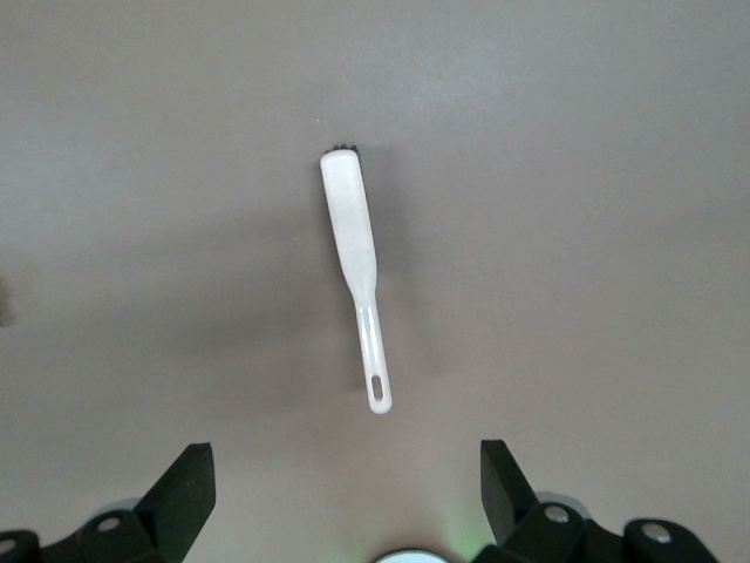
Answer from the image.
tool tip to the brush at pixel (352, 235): 337mm
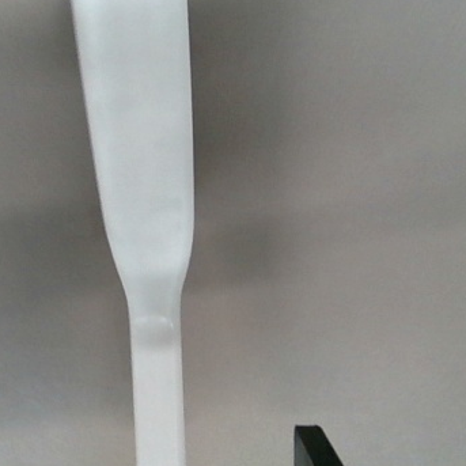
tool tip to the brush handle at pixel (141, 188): 96mm
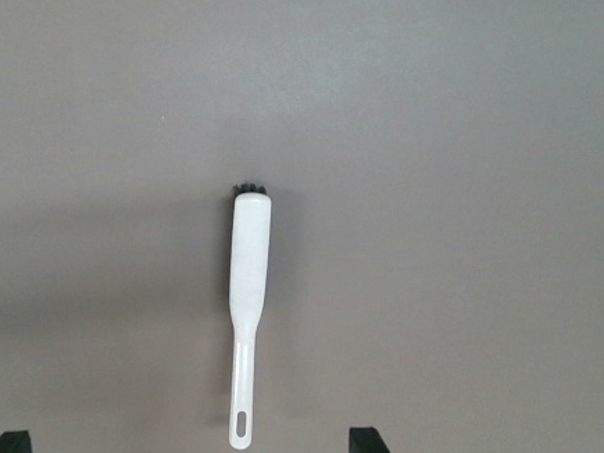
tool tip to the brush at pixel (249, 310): 429mm
